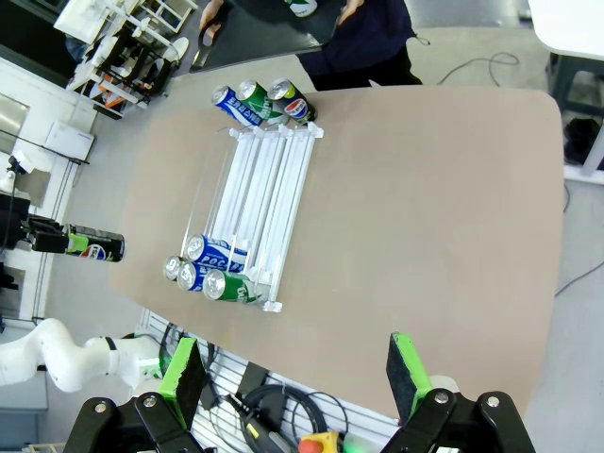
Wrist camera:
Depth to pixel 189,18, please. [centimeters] Relative to the camera, pixel 189,18 sits at a depth of 295.6 cm.
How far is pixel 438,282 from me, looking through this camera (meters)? The distance between the lens and pixel 438,282 is 0.511 m.
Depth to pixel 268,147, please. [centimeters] The depth of pixel 268,147 is 74.8 cm.
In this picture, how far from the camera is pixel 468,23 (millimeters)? Looking through the camera, pixel 468,23 is about 1461 mm away.
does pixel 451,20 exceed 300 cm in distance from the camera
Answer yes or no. no
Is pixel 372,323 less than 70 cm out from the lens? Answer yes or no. yes
